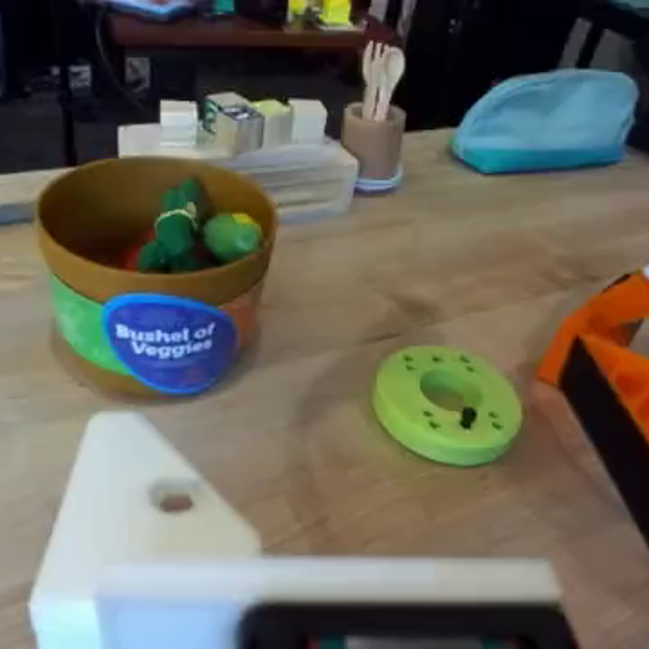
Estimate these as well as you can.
Tell me the distance from the camera to the green disc at [447, 406]. [cm] Digits only. -> 40.9
How wide must the gripper open to fit around the green disc at [447, 406]? [cm] Digits only. -> 8.6
How wide is the blue pouch at [547, 123], so I know how far to open the claw? [cm] Digits only. -> 9.8
